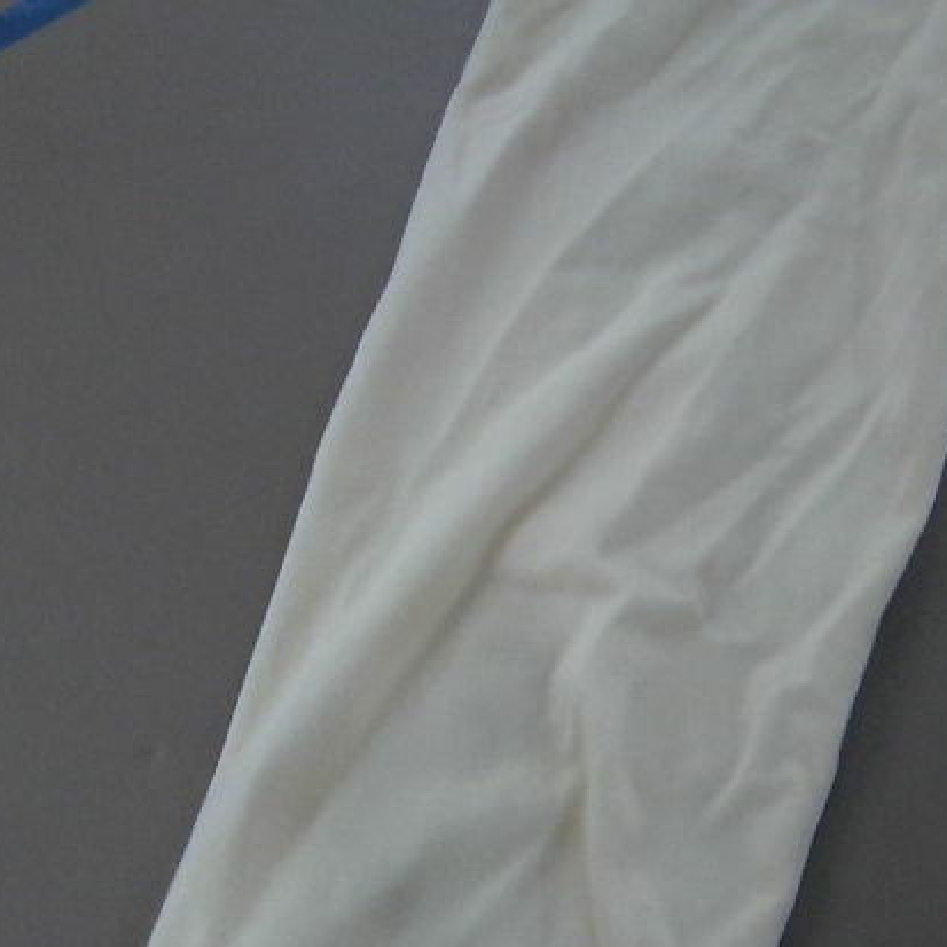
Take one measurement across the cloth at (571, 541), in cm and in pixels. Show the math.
Real size ~ 10.3 cm
Edge pixels: (319, 456), (869, 641)
Size in the image = sqrt((869 - 319)**2 + (641 - 456)**2) = 580 px
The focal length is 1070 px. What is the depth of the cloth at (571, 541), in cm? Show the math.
Distance from the camera = focal length * real size / size in the image = 1070 * 10.3 / 580 = 19.0 cm
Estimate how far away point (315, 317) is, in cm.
21.0
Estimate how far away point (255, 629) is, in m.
0.20
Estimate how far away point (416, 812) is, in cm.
17.7
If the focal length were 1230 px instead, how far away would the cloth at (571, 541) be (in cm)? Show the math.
Distance from the camera = focal length * real size / size in the image = 1230 * 10.3 / 580 = 21.8 cm
